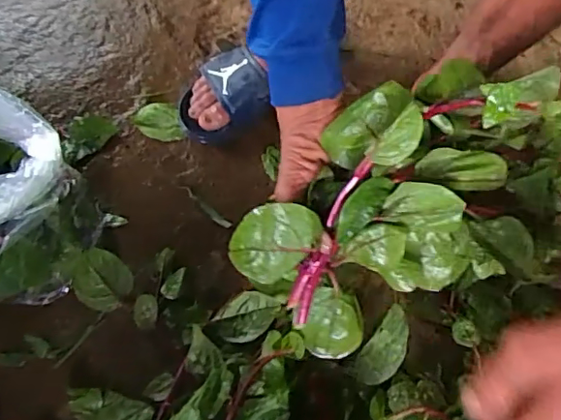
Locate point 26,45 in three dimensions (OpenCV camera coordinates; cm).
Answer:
(-39.9, -25.8, 83.2)

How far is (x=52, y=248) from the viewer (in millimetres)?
610

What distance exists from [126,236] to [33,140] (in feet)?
0.610

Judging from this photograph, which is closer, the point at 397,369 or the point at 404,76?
the point at 397,369

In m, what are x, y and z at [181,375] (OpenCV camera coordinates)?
(-0.109, 0.182, 0.598)

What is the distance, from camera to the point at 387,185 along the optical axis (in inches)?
16.70

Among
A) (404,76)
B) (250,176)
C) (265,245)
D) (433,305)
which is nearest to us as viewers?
(265,245)

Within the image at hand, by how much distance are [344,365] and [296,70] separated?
30.4 centimetres

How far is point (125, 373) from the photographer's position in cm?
60.9

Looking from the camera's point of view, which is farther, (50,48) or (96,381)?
(50,48)

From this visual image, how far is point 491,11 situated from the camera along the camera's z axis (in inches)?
21.45

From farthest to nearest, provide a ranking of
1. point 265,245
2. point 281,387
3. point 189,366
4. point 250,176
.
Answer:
point 250,176 → point 189,366 → point 281,387 → point 265,245

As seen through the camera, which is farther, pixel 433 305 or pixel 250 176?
pixel 250 176

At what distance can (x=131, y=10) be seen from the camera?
86.2 centimetres

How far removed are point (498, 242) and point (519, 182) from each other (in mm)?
53

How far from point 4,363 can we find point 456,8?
0.833 m

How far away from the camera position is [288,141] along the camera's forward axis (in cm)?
45.0

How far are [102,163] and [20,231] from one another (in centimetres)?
18.9

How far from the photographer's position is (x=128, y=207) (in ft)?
2.307

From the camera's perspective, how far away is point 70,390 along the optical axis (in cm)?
59.1

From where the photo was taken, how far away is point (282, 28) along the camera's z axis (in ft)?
1.365

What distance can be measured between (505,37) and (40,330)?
0.638m

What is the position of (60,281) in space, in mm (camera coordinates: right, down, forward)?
(-259, 84, 630)
